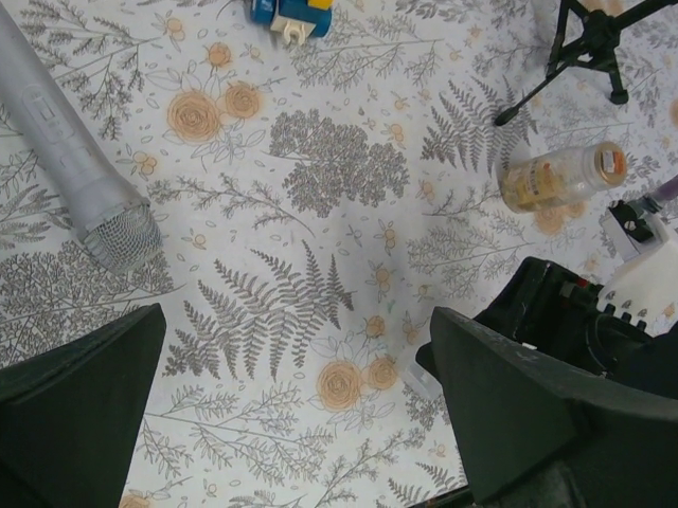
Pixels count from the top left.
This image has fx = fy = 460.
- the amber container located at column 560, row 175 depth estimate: 40.9 cm
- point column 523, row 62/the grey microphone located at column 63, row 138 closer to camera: the grey microphone located at column 63, row 138
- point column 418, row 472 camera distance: 39.2 cm
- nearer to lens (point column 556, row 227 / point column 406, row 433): point column 406, row 433
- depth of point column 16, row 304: 27.2 cm
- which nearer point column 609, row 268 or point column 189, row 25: point column 189, row 25
